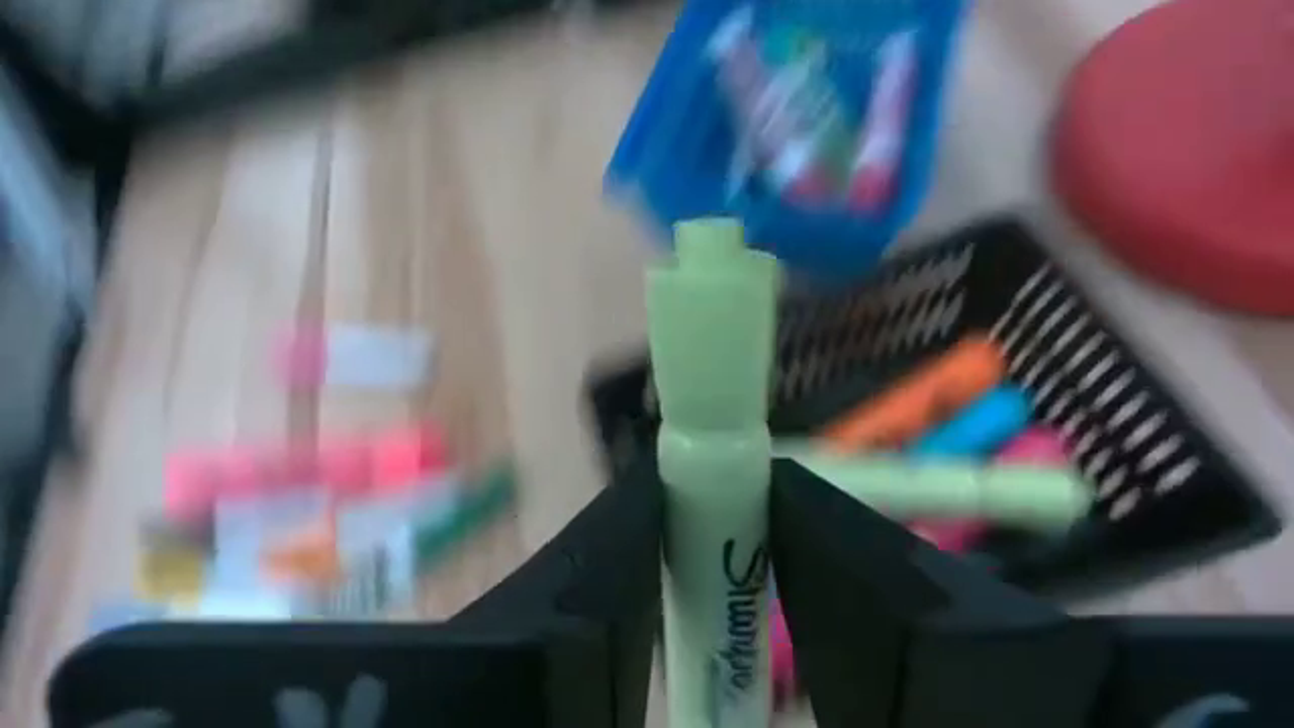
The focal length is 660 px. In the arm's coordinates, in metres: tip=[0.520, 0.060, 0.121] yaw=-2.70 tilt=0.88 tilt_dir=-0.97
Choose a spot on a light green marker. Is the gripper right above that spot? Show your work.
Light green marker: pixel (712, 385)
Where the gripper would land: (714, 478)
Error right in the picture ≈ 0.002 m
Error up in the picture ≈ 0.005 m
Picture right, in the arm's axes = (cos(yaw), sin(yaw)) = (cos(-2.70), sin(-2.70)) = (-0.904, -0.427)
Picture up, in the arm's axes = (-sin(yaw), cos(yaw)) = (0.427, -0.904)
Move = error right * picture right + error up * picture up = 0.002 * (-0.904, -0.427) + 0.005 * (0.427, -0.904) = (0.000, -0.005) m
New position = tip + move = (0.520, 0.060) + (0.000, -0.005) = (0.520, 0.055) m
Length of the move = sqrt(0.000^2 + (-0.005)^2) = 0.005 m
Lined up (within 0.02 m)? 0.005 < 0.02, so yes
